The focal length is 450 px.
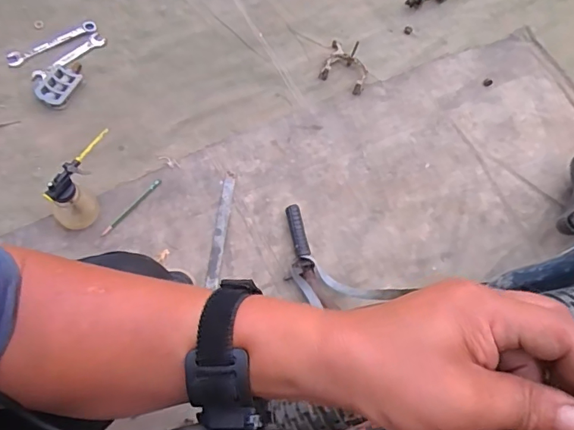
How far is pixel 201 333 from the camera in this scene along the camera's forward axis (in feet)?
0.84

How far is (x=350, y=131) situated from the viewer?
1.00 m

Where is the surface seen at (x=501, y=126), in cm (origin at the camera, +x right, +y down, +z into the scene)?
(48.8, -20.4, 106.4)

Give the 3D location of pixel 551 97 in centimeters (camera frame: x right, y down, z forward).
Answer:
(61.1, -27.4, 108.3)

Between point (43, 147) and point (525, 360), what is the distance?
885 millimetres

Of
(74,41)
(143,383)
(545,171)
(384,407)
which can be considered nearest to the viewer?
(384,407)

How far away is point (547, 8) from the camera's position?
3.767 feet

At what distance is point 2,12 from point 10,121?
28.1 cm

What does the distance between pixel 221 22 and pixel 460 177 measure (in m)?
0.65

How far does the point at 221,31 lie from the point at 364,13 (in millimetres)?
354

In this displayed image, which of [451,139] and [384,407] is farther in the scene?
[451,139]

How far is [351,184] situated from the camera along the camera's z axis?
964mm

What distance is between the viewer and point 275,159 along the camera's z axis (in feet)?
3.12

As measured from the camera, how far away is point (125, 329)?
0.26 meters

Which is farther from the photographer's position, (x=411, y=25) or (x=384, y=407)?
(x=411, y=25)

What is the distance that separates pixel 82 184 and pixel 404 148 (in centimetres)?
67.9

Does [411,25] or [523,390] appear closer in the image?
[523,390]

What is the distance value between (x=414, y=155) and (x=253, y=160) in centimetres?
35.5

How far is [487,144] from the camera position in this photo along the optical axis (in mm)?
1054

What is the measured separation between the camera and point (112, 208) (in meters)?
0.87

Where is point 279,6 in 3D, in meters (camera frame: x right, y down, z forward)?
(-0.019, -0.506, 1.068)

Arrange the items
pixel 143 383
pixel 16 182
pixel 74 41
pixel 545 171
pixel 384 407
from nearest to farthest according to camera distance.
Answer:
pixel 384 407 < pixel 143 383 < pixel 16 182 < pixel 74 41 < pixel 545 171

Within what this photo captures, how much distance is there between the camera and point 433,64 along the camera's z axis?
1.08 m
